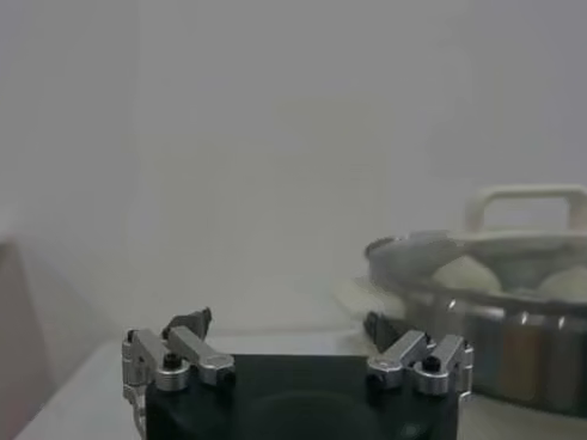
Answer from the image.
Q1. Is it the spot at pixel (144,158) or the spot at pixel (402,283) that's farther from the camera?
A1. spot at pixel (144,158)

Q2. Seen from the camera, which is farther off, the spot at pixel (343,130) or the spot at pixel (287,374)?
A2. spot at pixel (343,130)

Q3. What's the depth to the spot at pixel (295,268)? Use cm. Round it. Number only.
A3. 73

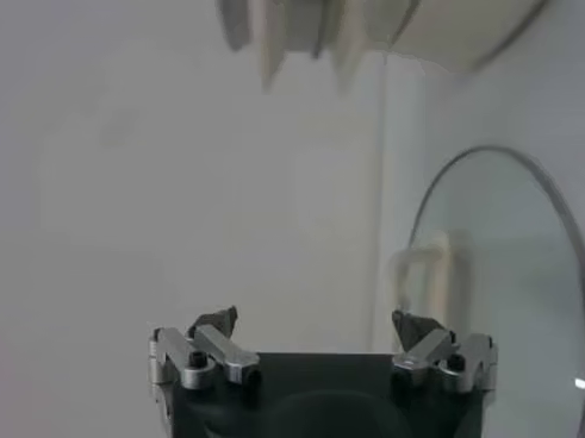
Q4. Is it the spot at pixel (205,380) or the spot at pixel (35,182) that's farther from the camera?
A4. spot at pixel (35,182)

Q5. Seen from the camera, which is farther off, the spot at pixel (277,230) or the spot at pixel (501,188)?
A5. spot at pixel (277,230)

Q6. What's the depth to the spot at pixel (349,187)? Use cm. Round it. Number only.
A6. 65

